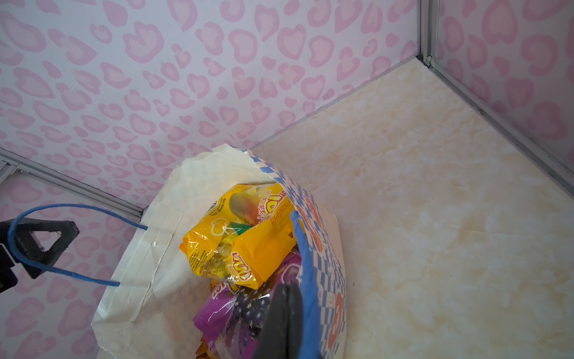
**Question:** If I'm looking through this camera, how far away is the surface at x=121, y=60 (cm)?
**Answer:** The surface at x=121, y=60 has a depth from the camera of 48.9 cm.

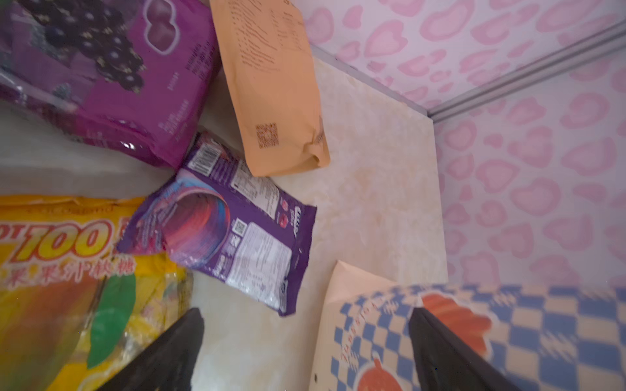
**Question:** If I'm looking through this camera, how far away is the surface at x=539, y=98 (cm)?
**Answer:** The surface at x=539, y=98 has a depth from the camera of 44.4 cm.

